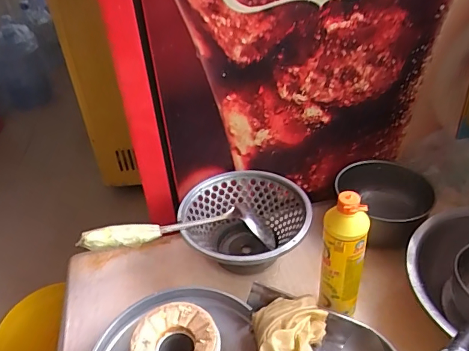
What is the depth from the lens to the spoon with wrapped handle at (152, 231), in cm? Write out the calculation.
Edge pixels: (81, 234), (274, 232)
Real span across the line of sight ≈ 31.8 cm
Span in pixels = √((274 - 81)² + (234 - 232)²) = 193 px
Focal length ≈ 440 px
Depth = focal length · real span / span in pixels = 440 · 31.8 / 193 = 72.5 cm
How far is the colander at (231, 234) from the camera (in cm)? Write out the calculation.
Edge pixels: (177, 221), (312, 221)
Real span across the line of sight ≈ 24.2 cm
Span in pixels = 312 - 177 = 135 px
Depth = focal length · real span / span in pixels = 440 · 24.2 / 135 = 78.9 cm
